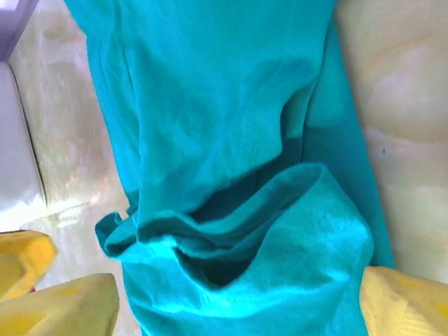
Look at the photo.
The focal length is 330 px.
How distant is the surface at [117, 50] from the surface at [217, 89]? approximately 3.4in
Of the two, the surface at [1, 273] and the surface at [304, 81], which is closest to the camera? the surface at [304, 81]
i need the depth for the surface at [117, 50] approximately 8.1in
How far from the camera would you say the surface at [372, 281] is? approximately 3.4in
